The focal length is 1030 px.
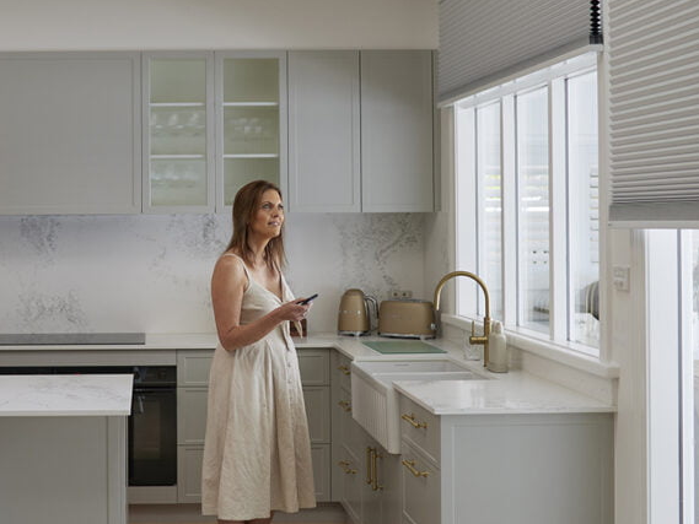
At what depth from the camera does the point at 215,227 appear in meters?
5.62

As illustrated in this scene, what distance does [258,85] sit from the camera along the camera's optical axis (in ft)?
17.5

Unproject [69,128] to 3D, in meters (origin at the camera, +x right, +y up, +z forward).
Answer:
(-1.43, 0.68, 5.18)

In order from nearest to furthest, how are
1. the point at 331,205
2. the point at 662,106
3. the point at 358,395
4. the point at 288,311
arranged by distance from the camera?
the point at 662,106 < the point at 288,311 < the point at 358,395 < the point at 331,205

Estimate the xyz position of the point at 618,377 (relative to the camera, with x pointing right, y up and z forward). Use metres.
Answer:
(0.84, -0.36, 3.28)

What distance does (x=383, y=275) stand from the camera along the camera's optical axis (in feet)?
18.8

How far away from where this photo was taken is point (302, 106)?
529 cm

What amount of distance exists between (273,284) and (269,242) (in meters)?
0.16

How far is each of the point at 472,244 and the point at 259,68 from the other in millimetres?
1429

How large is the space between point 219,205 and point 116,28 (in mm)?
1068

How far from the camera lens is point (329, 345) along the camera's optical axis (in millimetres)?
5094

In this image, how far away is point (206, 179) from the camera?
5251 mm

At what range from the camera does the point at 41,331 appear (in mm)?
5512

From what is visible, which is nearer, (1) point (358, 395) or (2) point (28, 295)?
(1) point (358, 395)

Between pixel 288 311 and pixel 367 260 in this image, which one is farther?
pixel 367 260

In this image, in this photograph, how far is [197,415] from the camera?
5.09m

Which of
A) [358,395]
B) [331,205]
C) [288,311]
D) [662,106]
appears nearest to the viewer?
[662,106]

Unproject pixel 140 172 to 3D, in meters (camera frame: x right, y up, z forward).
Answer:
(-1.07, 0.46, 5.21)

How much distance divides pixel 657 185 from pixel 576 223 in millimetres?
980

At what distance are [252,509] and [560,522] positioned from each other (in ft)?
3.62

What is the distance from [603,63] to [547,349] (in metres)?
1.10

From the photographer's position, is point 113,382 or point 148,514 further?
point 148,514

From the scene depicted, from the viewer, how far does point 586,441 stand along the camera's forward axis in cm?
333
